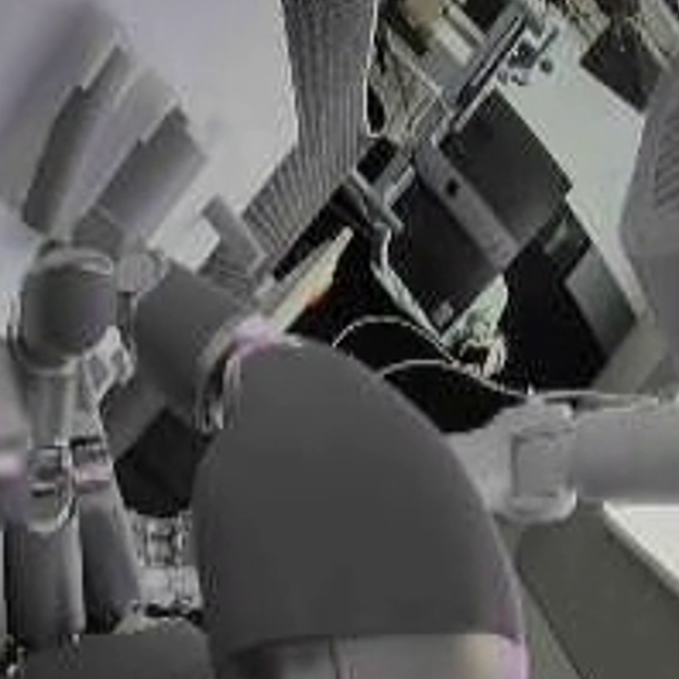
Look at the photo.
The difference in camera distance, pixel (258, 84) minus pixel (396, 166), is -100.7 cm.
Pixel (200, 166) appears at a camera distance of 16.0 cm.
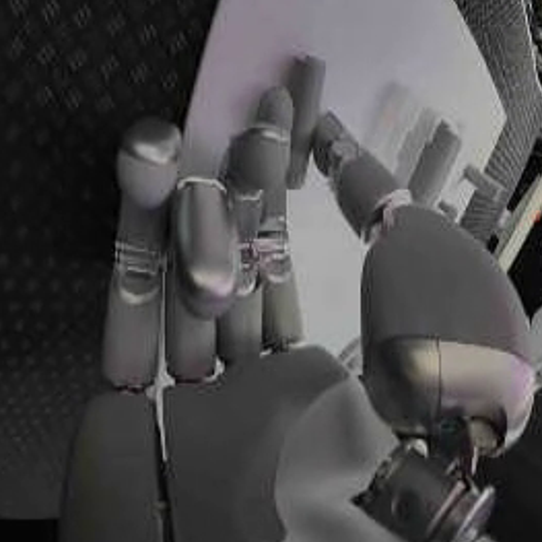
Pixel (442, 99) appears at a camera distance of 16.3 cm.
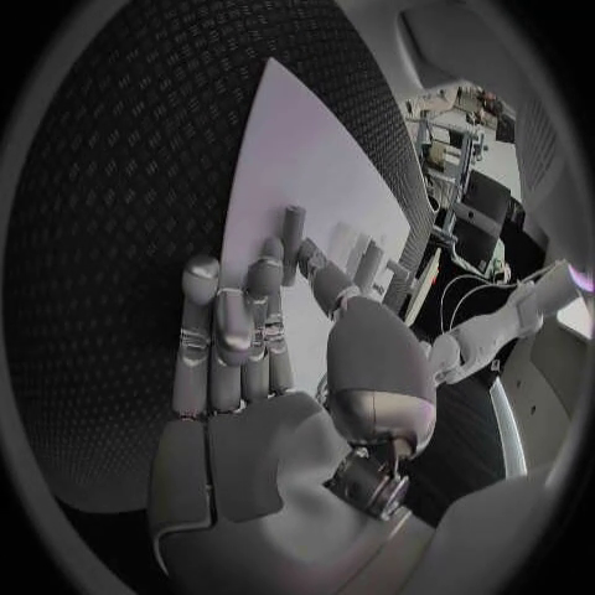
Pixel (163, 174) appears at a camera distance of 6.3 cm.
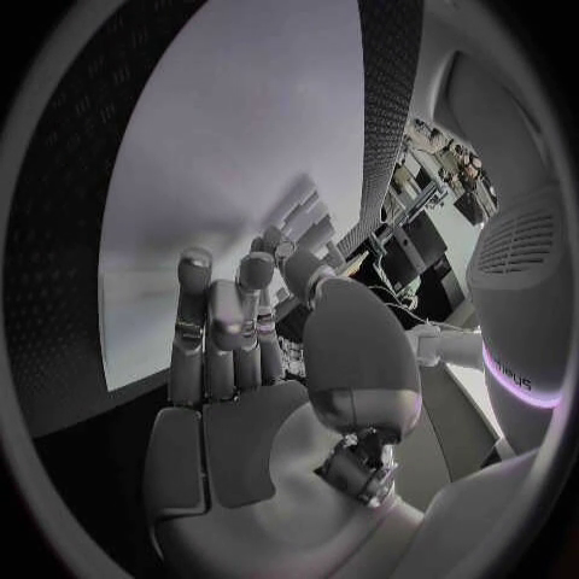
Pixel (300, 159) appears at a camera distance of 10.1 cm.
